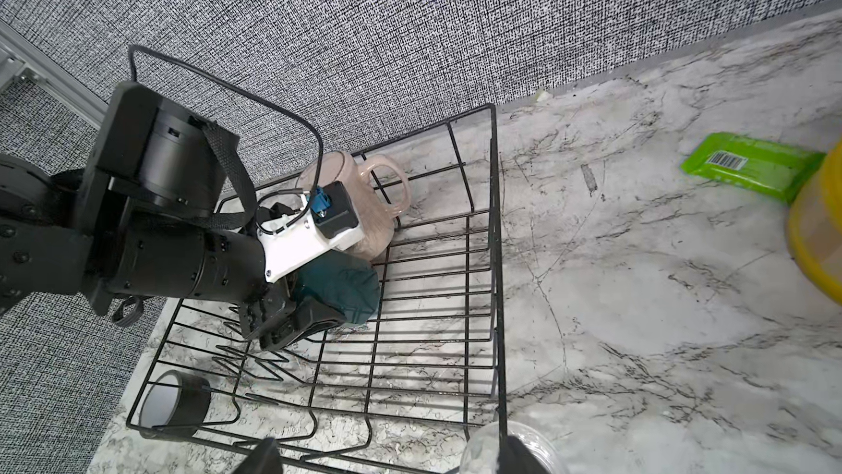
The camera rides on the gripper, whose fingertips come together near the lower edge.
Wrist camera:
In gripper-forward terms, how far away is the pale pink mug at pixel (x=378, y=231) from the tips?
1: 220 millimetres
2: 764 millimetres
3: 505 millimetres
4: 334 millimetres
4: 334 millimetres
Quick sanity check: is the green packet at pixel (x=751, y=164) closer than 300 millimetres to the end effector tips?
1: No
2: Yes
1: No
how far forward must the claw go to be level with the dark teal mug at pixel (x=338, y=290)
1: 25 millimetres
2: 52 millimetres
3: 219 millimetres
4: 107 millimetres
3: 219 millimetres
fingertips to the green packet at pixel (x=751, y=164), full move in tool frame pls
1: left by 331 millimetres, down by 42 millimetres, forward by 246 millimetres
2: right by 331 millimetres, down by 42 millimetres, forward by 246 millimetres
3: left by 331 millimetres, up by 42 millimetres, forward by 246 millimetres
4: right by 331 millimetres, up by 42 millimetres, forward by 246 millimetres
4: right by 331 millimetres, up by 42 millimetres, forward by 246 millimetres
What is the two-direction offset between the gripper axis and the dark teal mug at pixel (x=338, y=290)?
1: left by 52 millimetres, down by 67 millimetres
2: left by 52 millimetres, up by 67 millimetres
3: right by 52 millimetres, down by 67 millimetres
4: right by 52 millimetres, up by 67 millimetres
1: left by 52 millimetres, down by 67 millimetres
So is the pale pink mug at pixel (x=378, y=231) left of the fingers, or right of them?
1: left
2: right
1: left
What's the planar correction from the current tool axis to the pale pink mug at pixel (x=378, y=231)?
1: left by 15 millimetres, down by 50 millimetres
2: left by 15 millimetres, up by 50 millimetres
1: left by 15 millimetres, down by 50 millimetres
